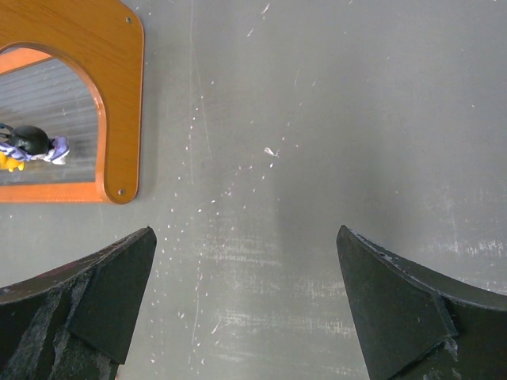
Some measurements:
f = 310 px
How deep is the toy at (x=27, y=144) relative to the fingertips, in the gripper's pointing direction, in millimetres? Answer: Estimated 140 mm.
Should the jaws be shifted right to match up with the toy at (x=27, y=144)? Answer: no
